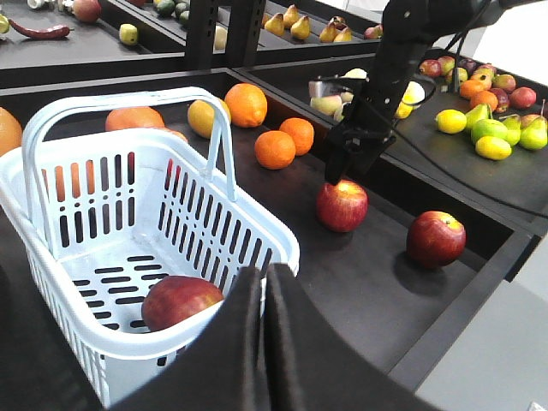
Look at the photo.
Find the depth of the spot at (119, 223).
54.5 centimetres, roughly.
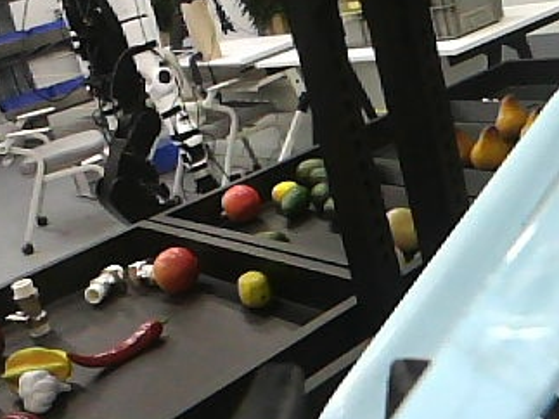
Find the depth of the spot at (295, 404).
10.2 centimetres, roughly.
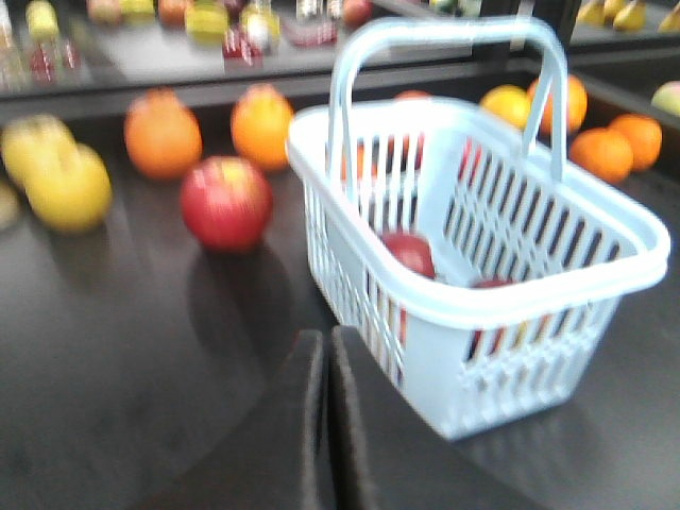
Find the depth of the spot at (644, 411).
40.0 centimetres, roughly.
